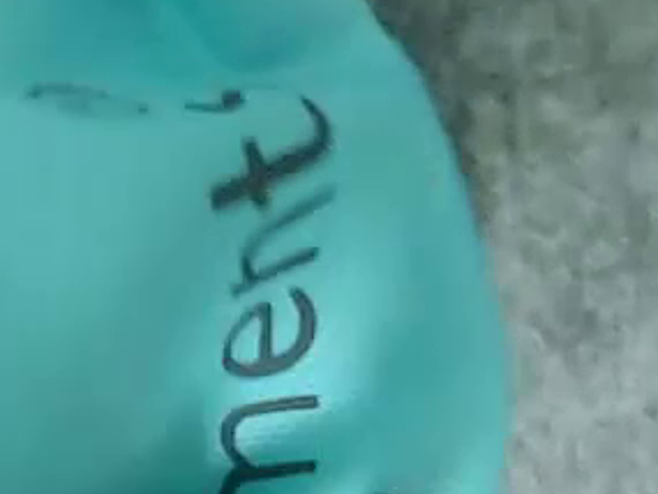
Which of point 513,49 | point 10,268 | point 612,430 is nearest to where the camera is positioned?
point 10,268

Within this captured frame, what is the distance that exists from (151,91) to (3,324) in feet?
0.103

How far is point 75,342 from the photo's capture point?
9.4 cm

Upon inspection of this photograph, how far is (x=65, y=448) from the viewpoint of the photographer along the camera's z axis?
0.312ft

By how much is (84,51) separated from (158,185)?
1.7 centimetres

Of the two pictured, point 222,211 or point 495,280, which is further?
point 495,280

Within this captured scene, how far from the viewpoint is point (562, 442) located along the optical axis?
0.566ft

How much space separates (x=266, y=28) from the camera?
11.6cm

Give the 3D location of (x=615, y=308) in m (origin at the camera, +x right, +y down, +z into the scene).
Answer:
(0.044, 0.010, 0.165)

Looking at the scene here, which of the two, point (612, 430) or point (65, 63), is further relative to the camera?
point (612, 430)

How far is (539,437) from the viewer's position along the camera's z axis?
17.2cm

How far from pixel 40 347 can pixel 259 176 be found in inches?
1.20

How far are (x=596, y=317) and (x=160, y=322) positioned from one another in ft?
0.279

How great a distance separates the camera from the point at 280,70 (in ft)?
0.383

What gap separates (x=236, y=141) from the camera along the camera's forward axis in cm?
10.8

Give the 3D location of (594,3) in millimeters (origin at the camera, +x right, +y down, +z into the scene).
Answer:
(35, -32, 147)

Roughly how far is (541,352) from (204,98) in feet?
0.259

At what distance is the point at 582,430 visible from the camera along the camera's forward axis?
0.173m

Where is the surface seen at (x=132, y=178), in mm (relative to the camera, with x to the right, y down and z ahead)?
(-19, -6, 99)

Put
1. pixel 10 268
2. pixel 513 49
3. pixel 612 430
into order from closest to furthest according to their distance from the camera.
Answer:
pixel 10 268 → pixel 513 49 → pixel 612 430

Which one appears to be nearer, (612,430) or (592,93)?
(592,93)

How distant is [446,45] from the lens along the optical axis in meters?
0.145

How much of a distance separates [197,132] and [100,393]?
28 millimetres
